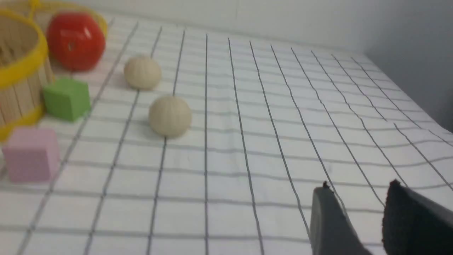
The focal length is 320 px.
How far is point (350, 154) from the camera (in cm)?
41.8
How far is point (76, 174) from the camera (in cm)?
32.2
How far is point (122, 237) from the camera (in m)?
0.274
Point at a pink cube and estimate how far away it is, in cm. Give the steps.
Pixel: (31, 154)
Edges: (30, 126), (32, 182)
Size in pixels = √((32 − 30)² + (182 − 126)²) = 56 px
True size ≈ 5.3 cm
Distance from the camera = focal length × true size ÷ size in pixels = 320 × 5.3 ÷ 56 = 30.3 cm
